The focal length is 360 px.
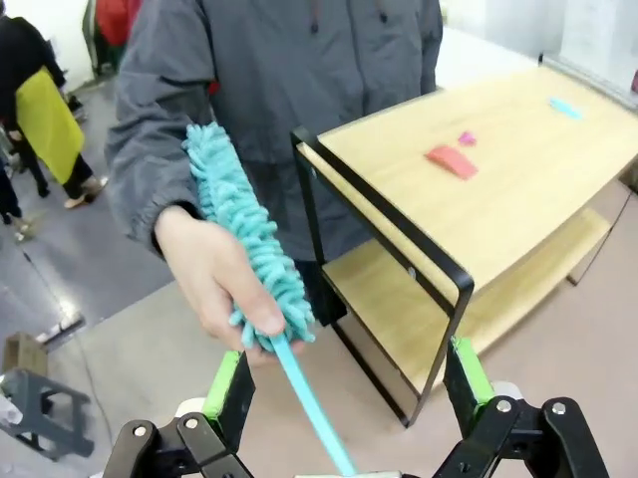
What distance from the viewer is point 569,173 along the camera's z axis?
25.4 centimetres

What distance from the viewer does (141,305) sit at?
5.833 feet

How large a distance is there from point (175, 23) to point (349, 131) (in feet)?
0.833

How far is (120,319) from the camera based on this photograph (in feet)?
5.705

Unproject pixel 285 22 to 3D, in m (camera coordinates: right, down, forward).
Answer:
(-0.049, -0.281, 0.395)

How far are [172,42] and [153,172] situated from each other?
6.86 inches

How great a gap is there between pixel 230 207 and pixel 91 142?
361.5 centimetres

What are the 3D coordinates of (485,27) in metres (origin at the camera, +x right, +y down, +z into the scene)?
(0.919, -1.242, 1.656)

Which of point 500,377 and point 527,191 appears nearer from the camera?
point 527,191

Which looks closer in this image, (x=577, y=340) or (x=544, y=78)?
(x=544, y=78)

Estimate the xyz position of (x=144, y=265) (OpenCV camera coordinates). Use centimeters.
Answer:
(-106.0, 11.9, 194.7)

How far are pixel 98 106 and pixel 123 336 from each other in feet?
11.390

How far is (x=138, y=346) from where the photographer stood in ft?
5.309

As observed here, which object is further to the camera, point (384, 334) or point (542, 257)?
point (542, 257)

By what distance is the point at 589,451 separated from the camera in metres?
0.064

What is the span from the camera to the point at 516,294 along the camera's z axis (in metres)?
0.385

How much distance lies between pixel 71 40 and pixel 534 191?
451.1 cm

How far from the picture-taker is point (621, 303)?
506 millimetres

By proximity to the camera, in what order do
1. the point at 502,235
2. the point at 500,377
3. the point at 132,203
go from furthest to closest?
the point at 500,377, the point at 132,203, the point at 502,235

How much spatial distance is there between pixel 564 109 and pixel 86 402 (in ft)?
6.734

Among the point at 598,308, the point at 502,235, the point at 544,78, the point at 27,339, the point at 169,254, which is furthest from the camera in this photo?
the point at 27,339

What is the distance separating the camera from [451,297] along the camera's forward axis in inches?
7.66

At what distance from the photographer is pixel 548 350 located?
1.593 feet
